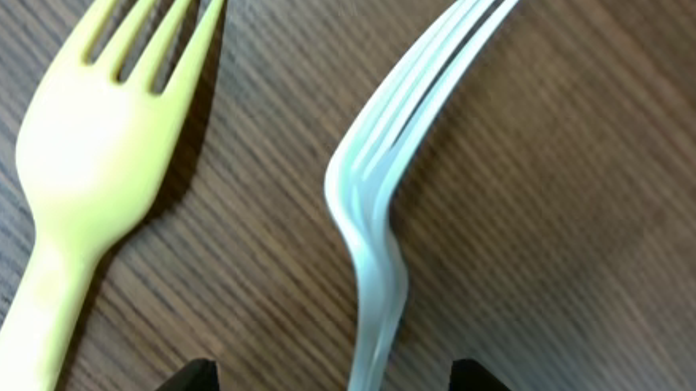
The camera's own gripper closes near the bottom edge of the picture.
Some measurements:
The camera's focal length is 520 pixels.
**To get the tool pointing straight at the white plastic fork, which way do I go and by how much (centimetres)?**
Right: 0.9 cm; up: 3.8 cm.

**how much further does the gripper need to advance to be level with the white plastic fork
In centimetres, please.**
Approx. 2.5 cm.

